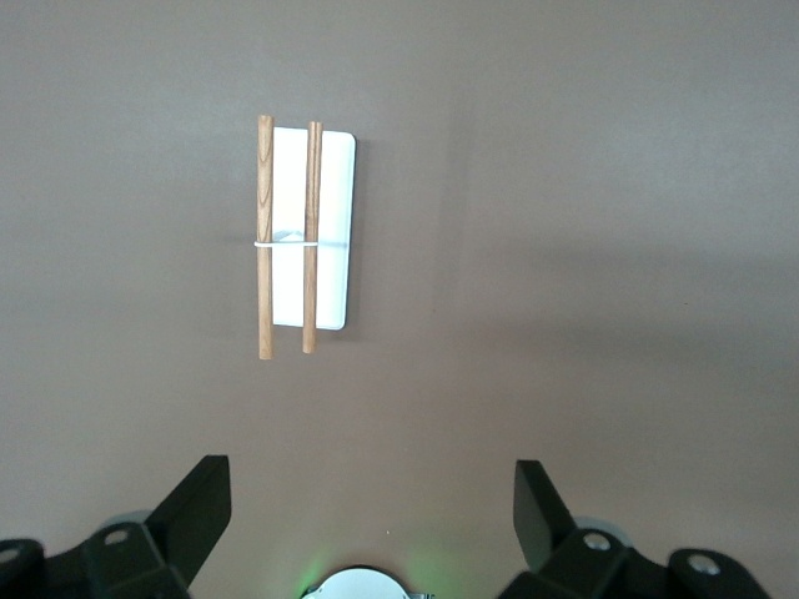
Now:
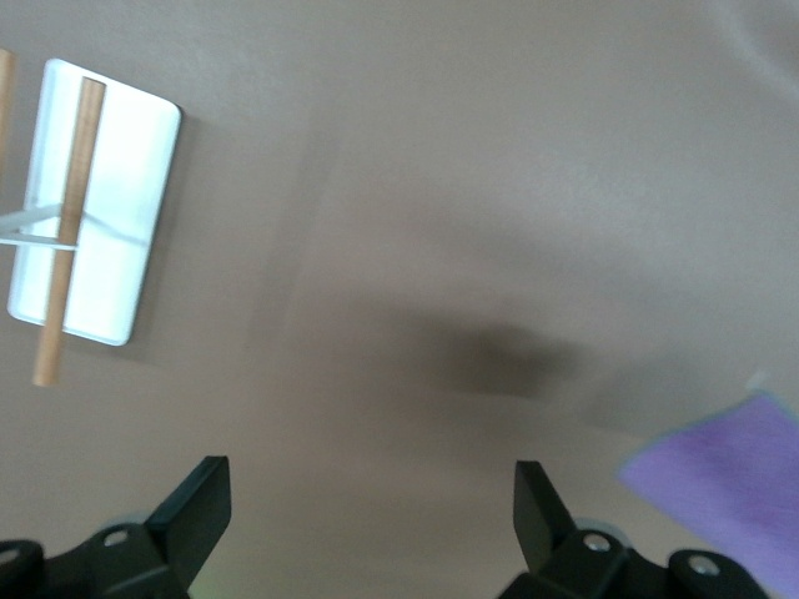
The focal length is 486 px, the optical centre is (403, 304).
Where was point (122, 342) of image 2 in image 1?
[341, 326]
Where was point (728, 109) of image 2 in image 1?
out of view
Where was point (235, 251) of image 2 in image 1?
[412, 234]
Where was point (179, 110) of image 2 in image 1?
[353, 137]
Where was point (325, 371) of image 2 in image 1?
[501, 317]
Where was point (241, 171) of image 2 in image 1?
[405, 170]
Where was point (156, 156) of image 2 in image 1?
[344, 176]
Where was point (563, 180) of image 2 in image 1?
[669, 102]
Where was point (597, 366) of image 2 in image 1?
[747, 260]
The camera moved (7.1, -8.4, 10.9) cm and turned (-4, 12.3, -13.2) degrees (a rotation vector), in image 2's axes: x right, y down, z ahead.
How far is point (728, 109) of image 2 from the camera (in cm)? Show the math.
In image 1: out of view, so can't triangulate
Depth by eye ≈ 47.0 cm
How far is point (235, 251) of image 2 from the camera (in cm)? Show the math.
In image 1: (412, 234)
Lens distortion: small
Without the rotation = (412, 234) rotated by (4, -12.3, 13.2) degrees = (327, 190)
Shift in x = 327 - 235 = 92 px
Pixels from centre = 327 - 403 = -76 px
Depth = (focal length · move right - pixels from centre · move ahead) / shift = (486 · 7.1 - (-76) · 10.9) / 92 = (3450.6 - (-828.4)) / 92 = 4279 / 92 = 46.5 cm
